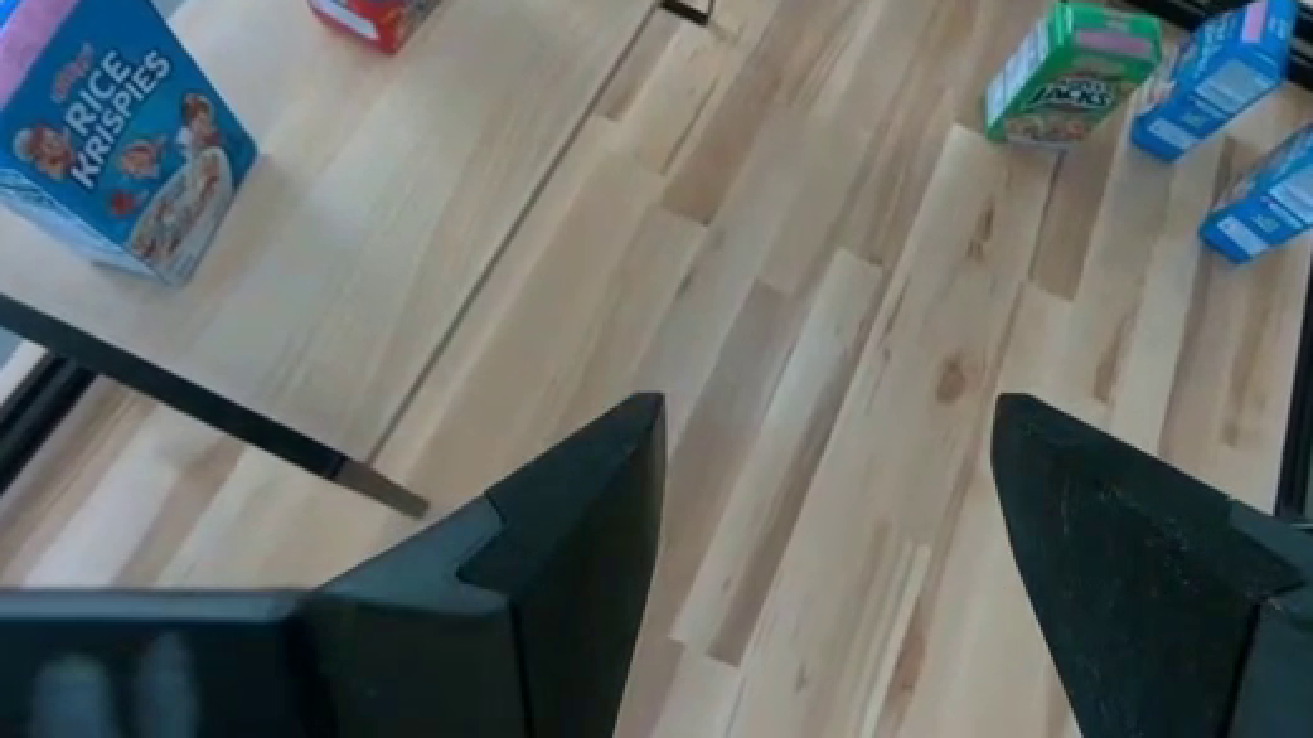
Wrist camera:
closer to viewer the blue cereal box seen at [102, 144] vs the green cereal box seen at [1082, 59] - The blue cereal box.
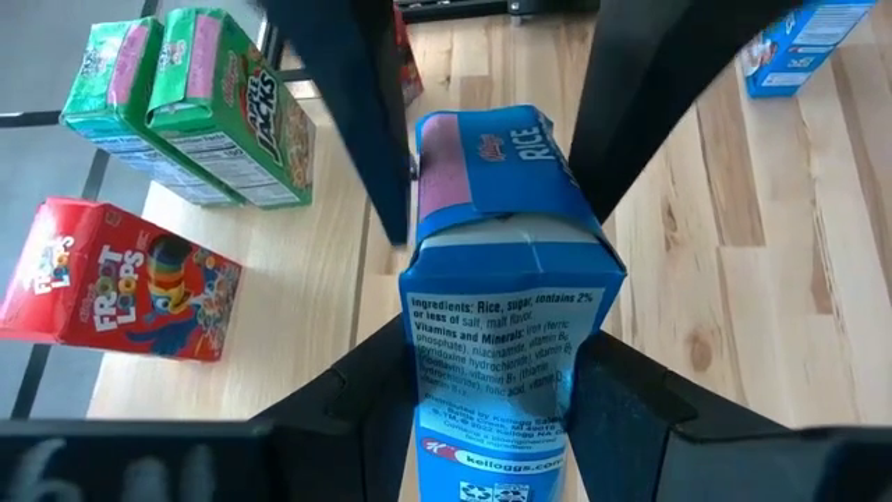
closer to viewer the red cardboard cereal box seen at [119, 287] vs the blue cereal box seen at [512, 278] - The blue cereal box.
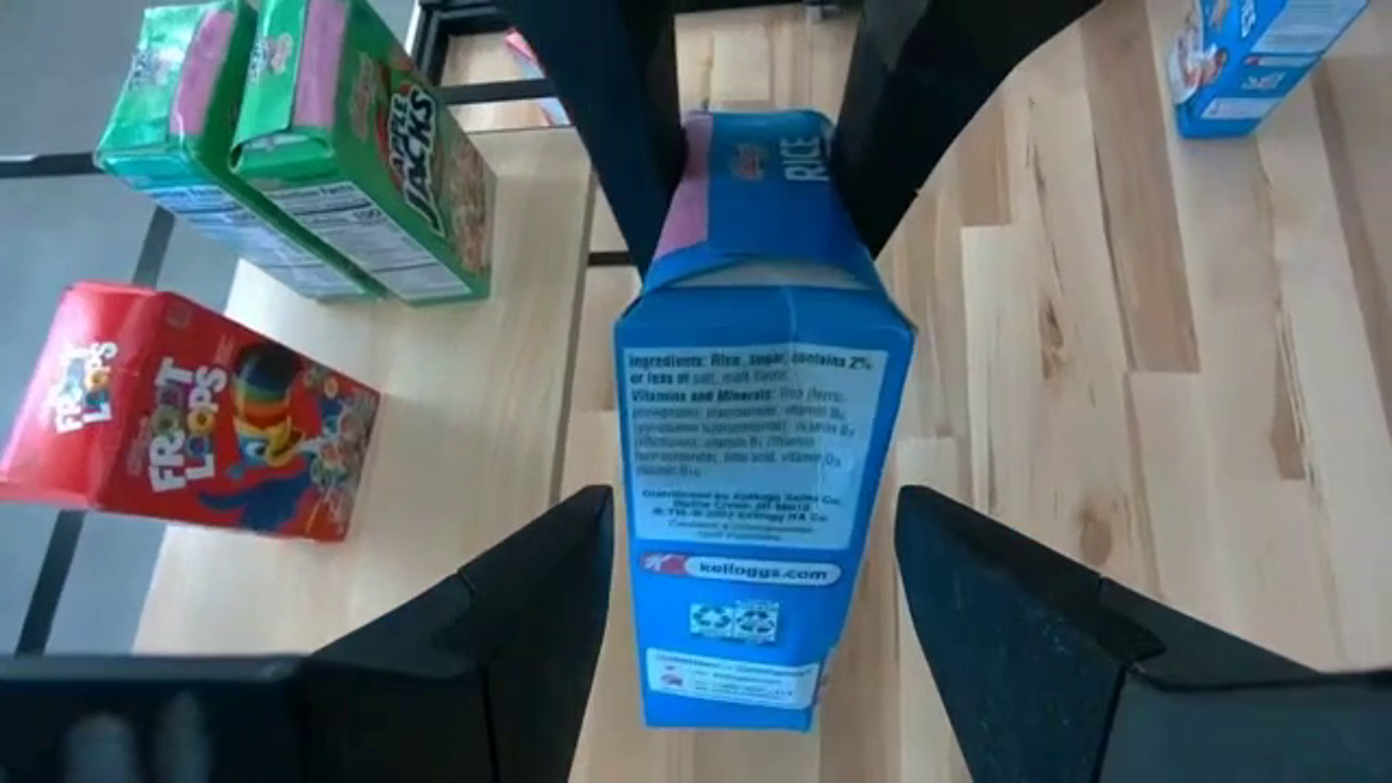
closer to viewer the blue cereal box seen at [762, 333] vs the red box seen at [185, 425] - The blue cereal box.
